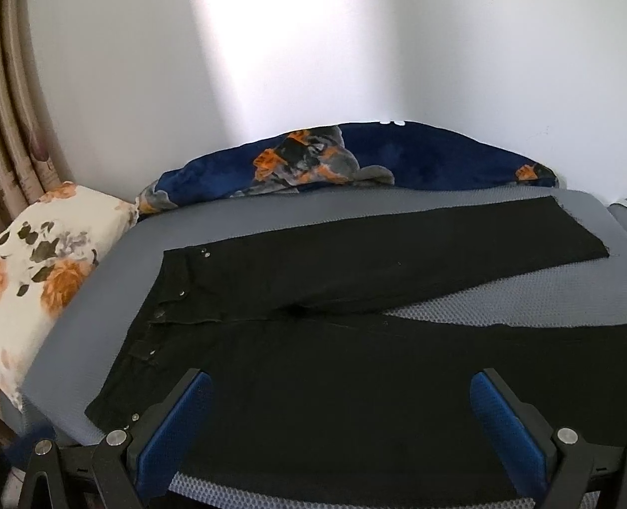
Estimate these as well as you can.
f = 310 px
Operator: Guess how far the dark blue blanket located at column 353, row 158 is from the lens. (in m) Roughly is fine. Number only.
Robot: 0.57
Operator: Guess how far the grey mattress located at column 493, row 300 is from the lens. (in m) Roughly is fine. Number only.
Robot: 0.33
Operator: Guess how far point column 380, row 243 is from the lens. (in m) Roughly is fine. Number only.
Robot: 0.46
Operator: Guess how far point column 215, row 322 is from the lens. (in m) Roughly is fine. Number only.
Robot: 0.38
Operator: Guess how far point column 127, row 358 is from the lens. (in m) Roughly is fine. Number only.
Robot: 0.36
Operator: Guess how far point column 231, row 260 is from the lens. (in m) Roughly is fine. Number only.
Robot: 0.48
